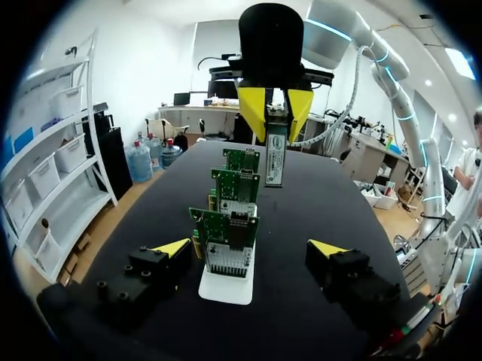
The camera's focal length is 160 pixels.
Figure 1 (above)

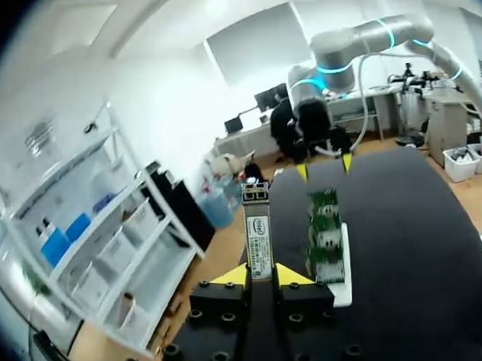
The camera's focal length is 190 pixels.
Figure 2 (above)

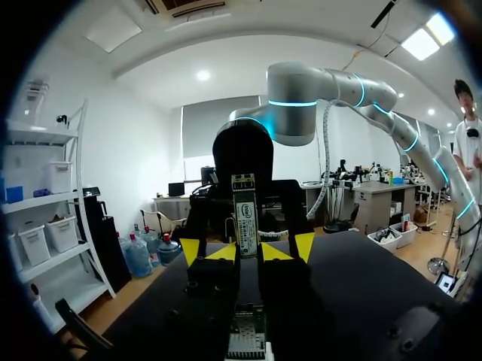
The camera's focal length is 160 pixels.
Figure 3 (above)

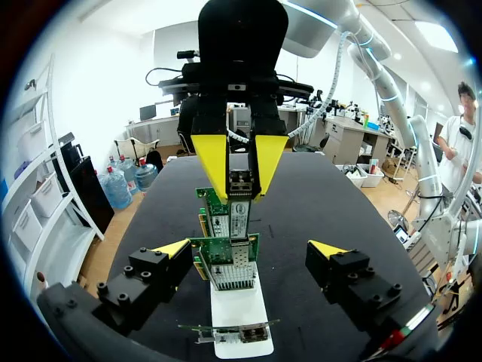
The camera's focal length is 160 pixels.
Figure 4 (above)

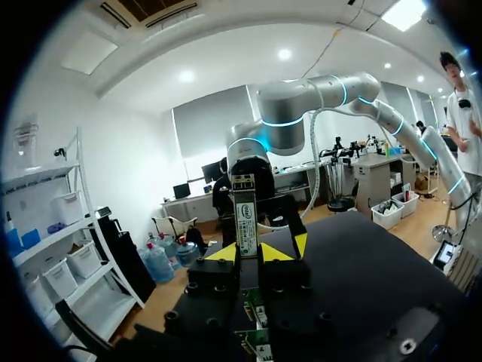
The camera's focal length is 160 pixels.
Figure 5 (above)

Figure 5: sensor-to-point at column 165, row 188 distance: 2.722m
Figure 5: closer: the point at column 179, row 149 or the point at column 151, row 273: The point at column 151, row 273
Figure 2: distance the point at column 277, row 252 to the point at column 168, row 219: 1.277m
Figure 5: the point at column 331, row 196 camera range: 2.501m
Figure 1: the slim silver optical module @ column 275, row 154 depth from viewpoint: 0.152m
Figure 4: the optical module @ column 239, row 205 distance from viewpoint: 0.103m
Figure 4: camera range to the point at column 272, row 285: 0.220m
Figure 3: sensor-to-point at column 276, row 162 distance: 2.827m
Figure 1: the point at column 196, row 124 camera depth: 3.017m
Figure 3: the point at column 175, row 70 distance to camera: 1.617m
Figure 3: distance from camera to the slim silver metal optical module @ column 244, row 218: 0.112m
